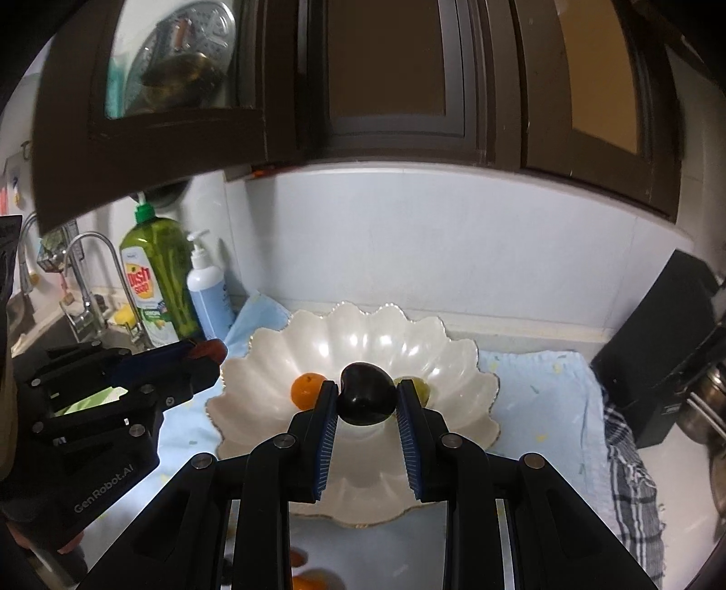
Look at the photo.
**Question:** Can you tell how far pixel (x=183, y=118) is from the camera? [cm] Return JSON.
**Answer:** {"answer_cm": 17.4}

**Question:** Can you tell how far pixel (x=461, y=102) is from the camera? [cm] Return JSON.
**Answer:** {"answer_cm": 33.8}

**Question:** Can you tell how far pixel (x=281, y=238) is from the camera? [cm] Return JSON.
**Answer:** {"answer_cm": 36.6}

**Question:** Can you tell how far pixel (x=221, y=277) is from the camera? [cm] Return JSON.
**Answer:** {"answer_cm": 37.1}

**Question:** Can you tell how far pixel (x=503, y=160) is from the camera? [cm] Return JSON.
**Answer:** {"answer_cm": 30.9}

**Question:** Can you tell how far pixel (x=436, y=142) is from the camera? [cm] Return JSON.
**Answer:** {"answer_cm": 37.9}

